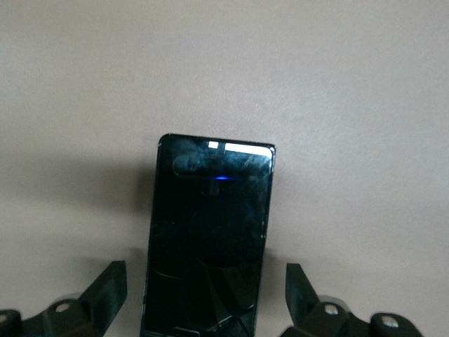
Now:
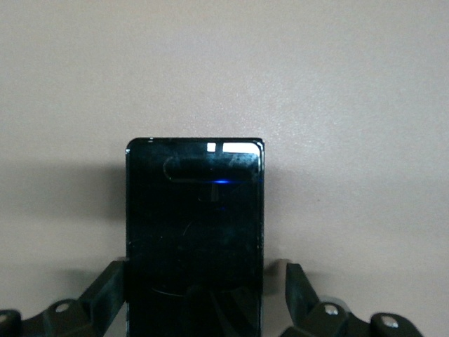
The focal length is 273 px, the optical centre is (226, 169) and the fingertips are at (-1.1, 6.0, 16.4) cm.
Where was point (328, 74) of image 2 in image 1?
[335, 95]
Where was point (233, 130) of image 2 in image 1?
[250, 135]
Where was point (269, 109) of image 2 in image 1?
[282, 120]
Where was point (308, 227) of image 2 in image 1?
[305, 223]
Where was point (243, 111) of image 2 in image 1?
[260, 119]
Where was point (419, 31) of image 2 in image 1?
[415, 67]
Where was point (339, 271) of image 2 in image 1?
[330, 264]
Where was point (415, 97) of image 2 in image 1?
[407, 123]
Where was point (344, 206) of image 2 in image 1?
[337, 209]
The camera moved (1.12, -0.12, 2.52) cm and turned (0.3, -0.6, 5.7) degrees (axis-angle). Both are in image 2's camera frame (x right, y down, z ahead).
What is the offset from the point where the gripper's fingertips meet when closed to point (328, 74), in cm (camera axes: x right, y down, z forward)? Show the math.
Same point in image 1: (335, 95)
Lens distortion: small
With the camera's turn undone = (335, 95) rotated by (-0.3, 0.6, -5.7) degrees = (330, 86)
Parallax in y = 86 - 74 = 12 px
Pixels from centre = 86 - 169 = -83 px
Depth = (focal length × move down - pixels from centre × move ahead) / parallax = (273 × (-0.12) - (-83) × 2.52) / 12 = (-32.76 - (-209.16)) / 12 = 176.4 / 12 = 14.7 cm
Right of the camera = (x - centre x) × depth / focal length = (328 - 226) × 14.7 / 273 = 5.5 cm
Down from the camera = (y - centre y) × depth / focal length = (74 - 169) × 14.7 / 273 = -5.1 cm
Offset = (right, down, depth) - fingertips = (5.5, -5.1, 14.7) - (-1.1, 6.0, 16.4) = (6.6, -11.1, -1.7) cm
Would closing now pinch that exact spot? no
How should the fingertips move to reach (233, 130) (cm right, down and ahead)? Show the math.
Same point in image 1: (250, 135)
Lens distortion: small
With the camera's turn undone = (250, 135) rotated by (-0.3, 0.6, -5.7) degrees = (249, 134)
Parallax in x = 249 - 233 = 16 px
Pixels from centre = 249 - 226 = 23 px
Depth = (focal length × move right - pixels from centre × move ahead) / parallax = (273 × 1.12 - 23 × 2.52) / 16 = (305.76 - 57.96) / 16 = 247.8 / 16 = 15.5 cm
Right of the camera = (x - centre x) × depth / focal length = (233 - 226) × 15.5 / 273 = 0.4 cm
Down from the camera = (y - centre y) × depth / focal length = (130 - 169) × 15.5 / 273 = -2.2 cm
Offset = (right, down, depth) - fingertips = (0.4, -2.2, 15.5) - (-1.1, 6.0, 16.4) = (1.5, -8.2, -0.9) cm
Would closing now pinch that exact spot? no
